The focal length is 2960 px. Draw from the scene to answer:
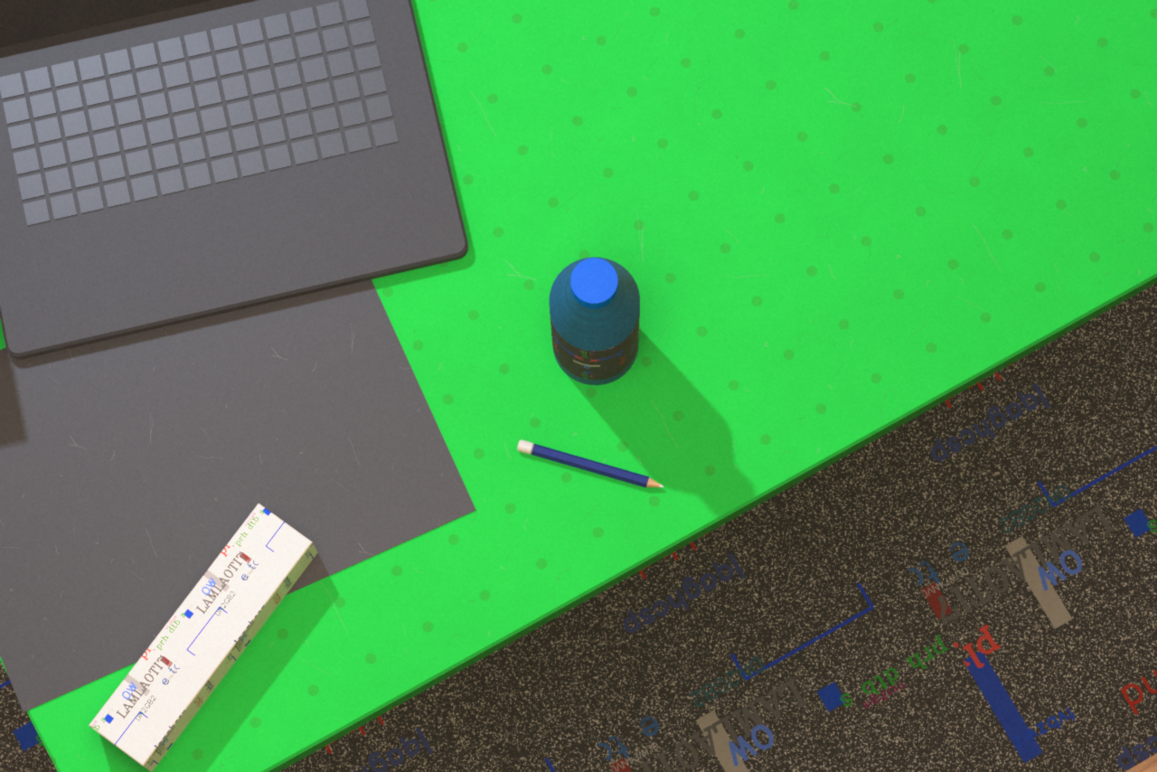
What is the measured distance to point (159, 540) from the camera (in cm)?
200.4

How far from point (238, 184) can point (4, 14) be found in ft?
0.653

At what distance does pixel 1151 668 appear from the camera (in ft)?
9.153

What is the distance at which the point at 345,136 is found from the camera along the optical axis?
2.057 metres

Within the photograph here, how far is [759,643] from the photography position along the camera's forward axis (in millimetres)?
2800

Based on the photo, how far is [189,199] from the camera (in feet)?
6.720

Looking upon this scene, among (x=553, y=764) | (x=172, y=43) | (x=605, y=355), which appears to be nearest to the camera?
(x=605, y=355)

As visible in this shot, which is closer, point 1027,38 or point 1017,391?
point 1027,38

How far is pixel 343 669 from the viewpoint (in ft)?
6.505

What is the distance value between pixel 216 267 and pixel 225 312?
3.2cm

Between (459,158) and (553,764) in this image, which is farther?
(553,764)

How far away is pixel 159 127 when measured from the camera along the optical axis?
6.757 feet

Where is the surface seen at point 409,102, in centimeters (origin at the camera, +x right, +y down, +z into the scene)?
(-11.8, -19.8, 206.3)

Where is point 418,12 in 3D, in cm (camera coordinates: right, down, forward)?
(-11.3, -26.5, 209.2)

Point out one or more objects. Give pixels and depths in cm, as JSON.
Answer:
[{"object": "pencil", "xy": [587, 465], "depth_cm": 200.6}, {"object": "laptop", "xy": [209, 160], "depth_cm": 205.5}]

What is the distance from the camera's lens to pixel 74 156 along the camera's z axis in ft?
6.743

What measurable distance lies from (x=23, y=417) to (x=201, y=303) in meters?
0.144

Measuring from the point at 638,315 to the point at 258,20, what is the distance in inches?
14.50
